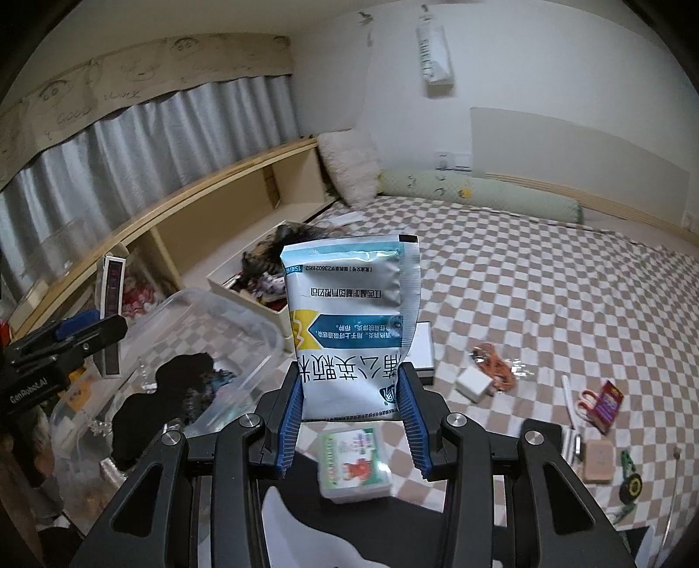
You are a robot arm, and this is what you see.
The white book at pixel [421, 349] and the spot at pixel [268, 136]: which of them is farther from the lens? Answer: spot at pixel [268, 136]
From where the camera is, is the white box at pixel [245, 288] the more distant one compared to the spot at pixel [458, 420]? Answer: Yes.
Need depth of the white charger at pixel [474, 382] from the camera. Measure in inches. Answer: 14.7
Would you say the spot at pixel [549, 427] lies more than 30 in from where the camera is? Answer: No.
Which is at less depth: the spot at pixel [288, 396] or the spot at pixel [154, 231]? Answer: spot at pixel [288, 396]
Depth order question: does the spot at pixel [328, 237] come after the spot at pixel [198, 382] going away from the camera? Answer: Yes.
